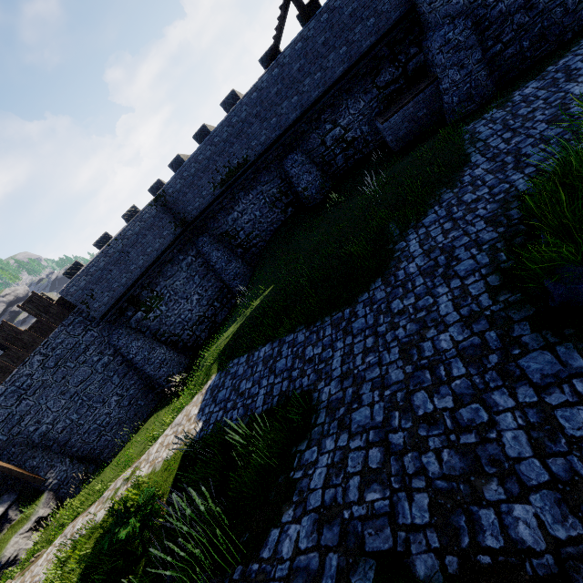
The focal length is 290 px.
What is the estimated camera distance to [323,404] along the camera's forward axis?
6.29 m

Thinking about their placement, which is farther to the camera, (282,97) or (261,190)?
(261,190)

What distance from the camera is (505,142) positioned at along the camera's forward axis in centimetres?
872

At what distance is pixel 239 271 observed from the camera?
20.8 metres

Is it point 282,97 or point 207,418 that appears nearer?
point 207,418

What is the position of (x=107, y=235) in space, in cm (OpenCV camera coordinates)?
(-1356, -414, 2153)

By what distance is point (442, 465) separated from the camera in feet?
12.6

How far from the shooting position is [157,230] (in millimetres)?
19141

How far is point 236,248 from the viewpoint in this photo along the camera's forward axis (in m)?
21.4

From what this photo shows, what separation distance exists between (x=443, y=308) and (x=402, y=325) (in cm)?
91

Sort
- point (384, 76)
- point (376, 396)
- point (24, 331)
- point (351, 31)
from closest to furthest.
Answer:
point (376, 396), point (351, 31), point (384, 76), point (24, 331)

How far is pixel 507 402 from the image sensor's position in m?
3.99

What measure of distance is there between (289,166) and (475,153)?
10145 millimetres

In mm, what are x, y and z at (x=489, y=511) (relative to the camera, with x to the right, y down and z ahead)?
(2201, 2444, 3238)

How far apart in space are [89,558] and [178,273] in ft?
49.8

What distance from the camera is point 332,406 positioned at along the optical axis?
602cm

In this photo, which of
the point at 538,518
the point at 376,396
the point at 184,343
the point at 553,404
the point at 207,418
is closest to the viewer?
the point at 538,518

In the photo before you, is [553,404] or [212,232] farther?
[212,232]

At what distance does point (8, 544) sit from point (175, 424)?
13264 millimetres

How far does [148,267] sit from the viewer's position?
1912cm

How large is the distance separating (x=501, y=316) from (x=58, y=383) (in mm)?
22485

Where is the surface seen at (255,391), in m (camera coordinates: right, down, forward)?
(-1.10, 3.04, 8.88)

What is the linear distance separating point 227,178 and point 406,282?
14.2m
